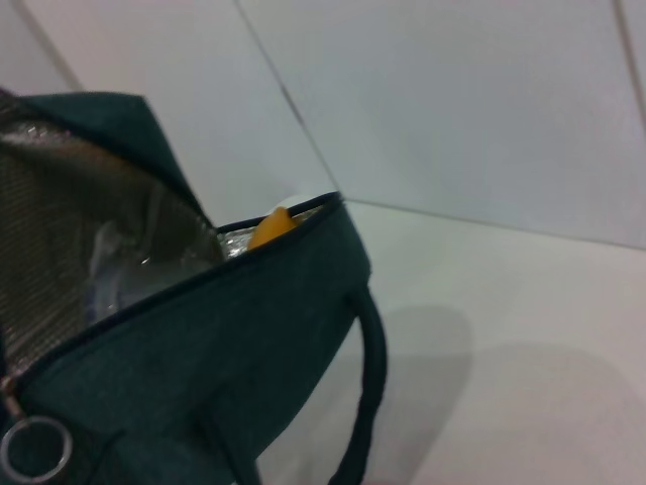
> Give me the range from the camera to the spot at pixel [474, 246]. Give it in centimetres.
approximately 53.8 cm
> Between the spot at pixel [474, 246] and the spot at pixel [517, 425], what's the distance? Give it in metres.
approximately 0.201 m
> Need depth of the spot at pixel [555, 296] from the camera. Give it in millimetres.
approximately 445 mm
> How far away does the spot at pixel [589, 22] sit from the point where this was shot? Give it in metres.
approximately 0.368 m
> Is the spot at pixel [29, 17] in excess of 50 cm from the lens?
yep
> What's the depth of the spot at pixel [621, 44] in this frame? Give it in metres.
approximately 0.363 m
